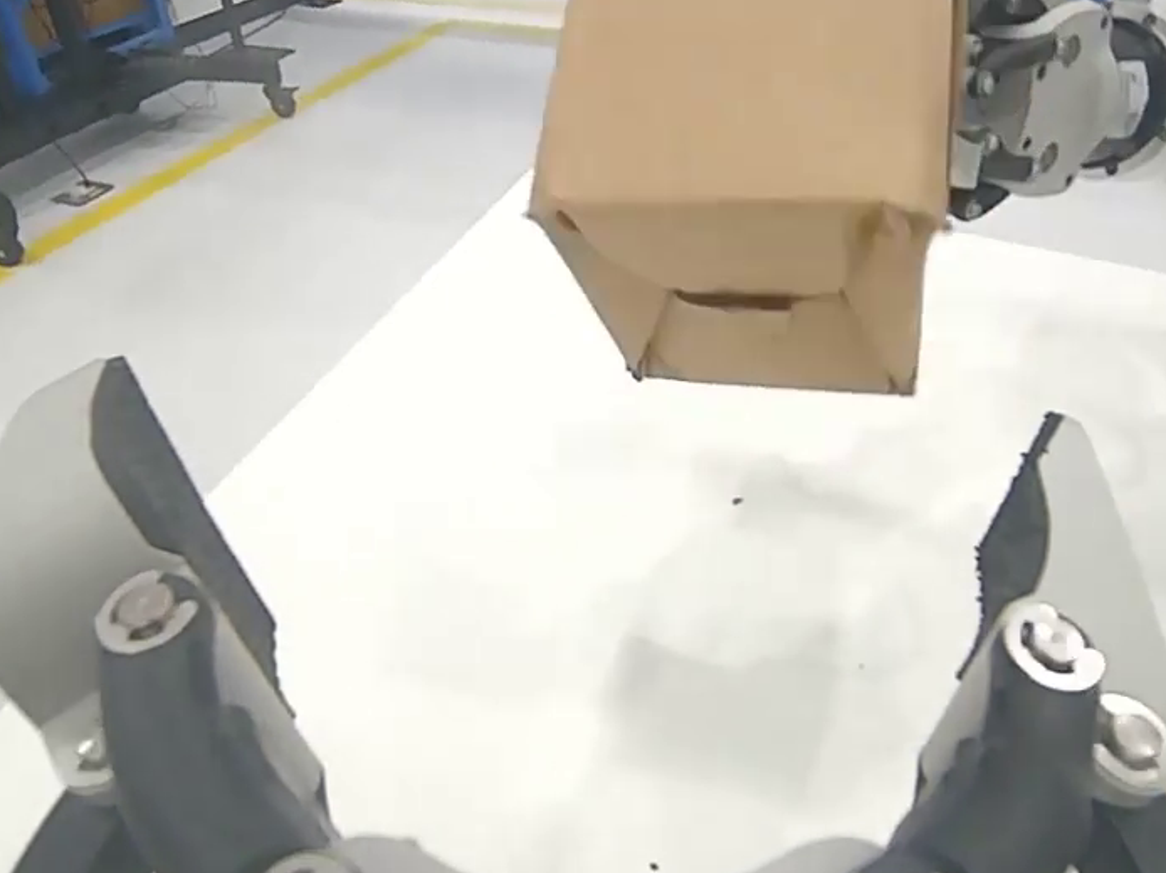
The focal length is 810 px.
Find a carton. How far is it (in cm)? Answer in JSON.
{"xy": [750, 116], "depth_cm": 15.0}
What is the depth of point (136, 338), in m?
1.56
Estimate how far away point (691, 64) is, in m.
0.16
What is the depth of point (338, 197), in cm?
202.2
